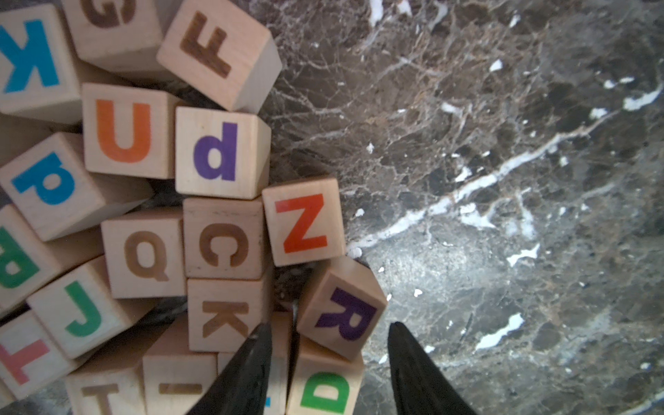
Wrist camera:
**Any idea how far the spot at (120, 163) is from the spot at (185, 311) in millimetres? Answer in JSON.**
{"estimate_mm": 78}

**Any idea how far the spot at (595, 217) is from the spot at (122, 16) in millimetres? Answer in JSON.**
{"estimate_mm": 230}

**Any idea how far the spot at (349, 387) is from the spot at (72, 102) in millimetres? Answer in JSON.**
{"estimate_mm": 149}

**depth from camera for the spot at (349, 387)
Measure in millimetres. Answer in JSON.**
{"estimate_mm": 101}

**Work out which of the spot at (595, 217) and the spot at (72, 102) is closer to the camera. Answer in JSON.**
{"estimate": "spot at (72, 102)"}

**How much distance separates the camera from the spot at (122, 16) in millimetres? Answer in JSON.**
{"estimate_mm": 78}

